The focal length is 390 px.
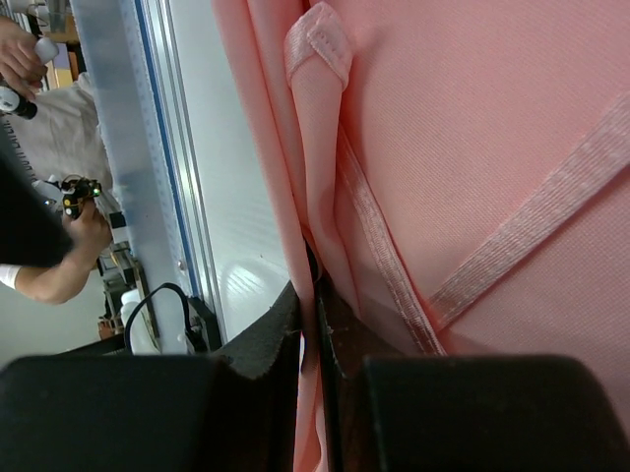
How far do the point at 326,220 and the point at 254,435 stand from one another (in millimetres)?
79

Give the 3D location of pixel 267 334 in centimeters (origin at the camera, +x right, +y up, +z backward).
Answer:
(-1.2, -2.5, -9.9)

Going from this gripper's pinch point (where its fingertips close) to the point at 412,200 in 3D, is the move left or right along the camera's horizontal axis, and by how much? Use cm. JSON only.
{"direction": "right", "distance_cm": 2.8}

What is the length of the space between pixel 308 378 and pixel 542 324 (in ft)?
0.260

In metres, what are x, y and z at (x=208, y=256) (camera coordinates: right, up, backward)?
(-0.080, -0.015, -0.293)

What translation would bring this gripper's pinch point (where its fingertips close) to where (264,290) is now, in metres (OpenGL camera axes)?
(-0.025, -0.009, -0.066)

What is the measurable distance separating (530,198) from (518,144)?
1.1 cm

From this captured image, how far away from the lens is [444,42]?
0.274 ft

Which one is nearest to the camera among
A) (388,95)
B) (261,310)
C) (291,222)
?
(388,95)

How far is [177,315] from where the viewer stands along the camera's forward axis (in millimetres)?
446

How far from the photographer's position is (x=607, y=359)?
0.070 meters

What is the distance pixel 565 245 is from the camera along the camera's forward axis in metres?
0.072

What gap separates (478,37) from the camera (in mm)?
77

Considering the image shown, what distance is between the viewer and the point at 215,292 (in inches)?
11.81

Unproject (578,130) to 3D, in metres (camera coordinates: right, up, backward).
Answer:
(0.046, 0.018, -0.065)

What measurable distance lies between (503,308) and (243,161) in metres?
0.145

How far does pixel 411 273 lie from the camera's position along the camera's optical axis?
10.9 centimetres

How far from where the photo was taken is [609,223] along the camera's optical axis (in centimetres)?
6.5

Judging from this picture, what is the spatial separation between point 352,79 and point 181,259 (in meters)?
0.293

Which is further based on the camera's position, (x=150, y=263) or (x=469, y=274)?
(x=150, y=263)

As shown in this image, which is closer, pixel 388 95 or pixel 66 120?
pixel 388 95

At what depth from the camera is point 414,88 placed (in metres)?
0.093

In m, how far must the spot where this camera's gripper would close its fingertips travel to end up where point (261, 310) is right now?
0.087

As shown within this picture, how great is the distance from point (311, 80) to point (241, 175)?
10.4cm

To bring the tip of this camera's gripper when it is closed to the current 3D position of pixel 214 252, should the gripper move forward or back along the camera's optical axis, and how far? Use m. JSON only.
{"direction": "forward", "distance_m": 0.135}

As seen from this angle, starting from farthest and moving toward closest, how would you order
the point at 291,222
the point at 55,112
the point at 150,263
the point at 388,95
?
the point at 55,112, the point at 150,263, the point at 291,222, the point at 388,95
